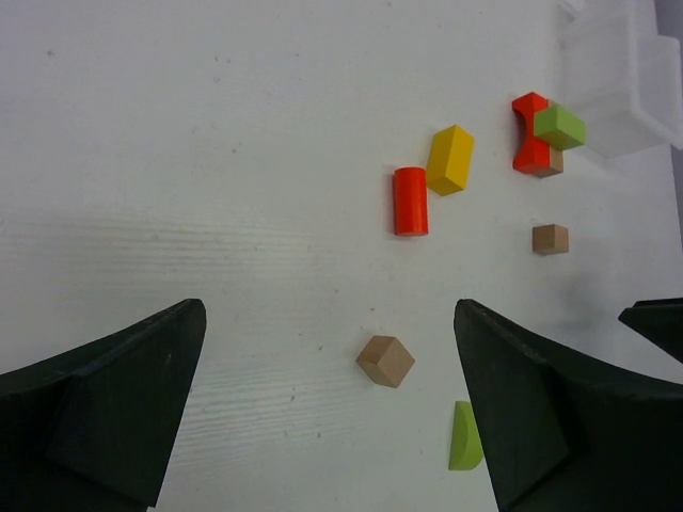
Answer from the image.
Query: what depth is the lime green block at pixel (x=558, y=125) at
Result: Roughly 39.7 centimetres
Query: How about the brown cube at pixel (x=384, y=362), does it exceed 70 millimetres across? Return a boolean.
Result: False
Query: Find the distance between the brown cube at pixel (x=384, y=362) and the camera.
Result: Roughly 27.7 centimetres
